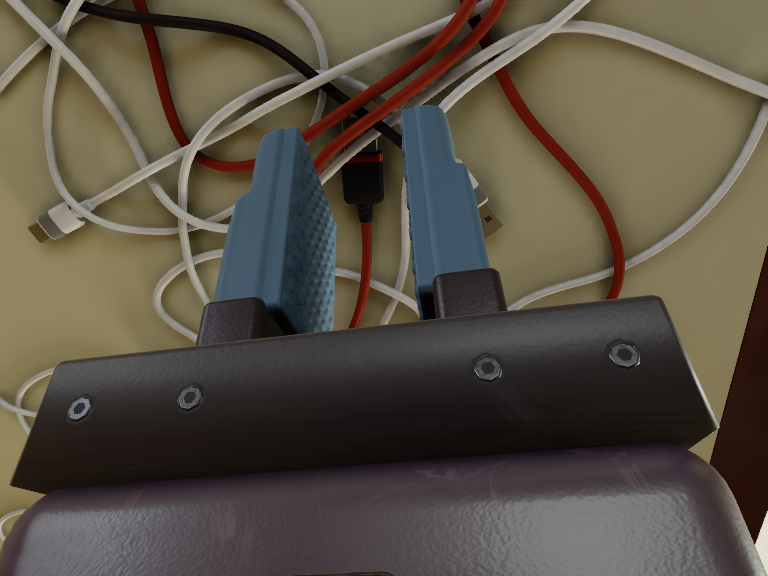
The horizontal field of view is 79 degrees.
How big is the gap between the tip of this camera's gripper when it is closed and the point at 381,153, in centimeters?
4.4

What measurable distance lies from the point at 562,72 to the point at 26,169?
0.20 m

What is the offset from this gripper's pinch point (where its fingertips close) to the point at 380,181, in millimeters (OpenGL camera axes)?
(4, 8, -44)

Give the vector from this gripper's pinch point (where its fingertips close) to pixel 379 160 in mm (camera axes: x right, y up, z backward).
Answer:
(4, 15, -40)

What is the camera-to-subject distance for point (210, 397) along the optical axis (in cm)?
6.8

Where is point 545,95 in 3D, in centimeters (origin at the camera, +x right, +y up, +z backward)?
(5.6, 6.7, -16.2)

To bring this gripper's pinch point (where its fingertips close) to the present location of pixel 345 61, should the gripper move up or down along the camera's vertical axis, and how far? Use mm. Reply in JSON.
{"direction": "up", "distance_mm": 47}

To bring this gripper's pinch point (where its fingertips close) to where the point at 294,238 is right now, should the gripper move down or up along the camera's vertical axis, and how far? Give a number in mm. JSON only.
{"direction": "down", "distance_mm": 21}

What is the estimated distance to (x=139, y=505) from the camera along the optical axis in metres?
0.06

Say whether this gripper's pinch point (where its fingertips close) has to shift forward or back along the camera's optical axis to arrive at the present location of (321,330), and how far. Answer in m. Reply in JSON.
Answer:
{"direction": "back", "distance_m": 0.018}

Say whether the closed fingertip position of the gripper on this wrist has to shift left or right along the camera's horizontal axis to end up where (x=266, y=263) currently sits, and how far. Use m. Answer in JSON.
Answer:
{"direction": "left", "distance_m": 0.017}

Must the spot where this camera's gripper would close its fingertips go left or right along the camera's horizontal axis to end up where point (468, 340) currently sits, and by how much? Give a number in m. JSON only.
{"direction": "right", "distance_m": 0.017}

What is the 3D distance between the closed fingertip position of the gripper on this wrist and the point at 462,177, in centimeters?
4.1

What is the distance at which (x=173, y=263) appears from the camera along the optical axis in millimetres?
198

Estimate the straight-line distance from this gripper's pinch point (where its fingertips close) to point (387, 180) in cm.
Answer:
5.2

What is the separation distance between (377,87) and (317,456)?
0.415 ft

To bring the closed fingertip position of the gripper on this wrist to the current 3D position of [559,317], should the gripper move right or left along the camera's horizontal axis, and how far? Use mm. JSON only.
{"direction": "right", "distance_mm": 30}

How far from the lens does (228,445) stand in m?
0.06

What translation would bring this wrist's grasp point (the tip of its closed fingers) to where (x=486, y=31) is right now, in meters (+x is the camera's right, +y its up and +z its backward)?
(0.038, 0.050, -0.020)

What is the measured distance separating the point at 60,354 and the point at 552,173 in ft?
0.77
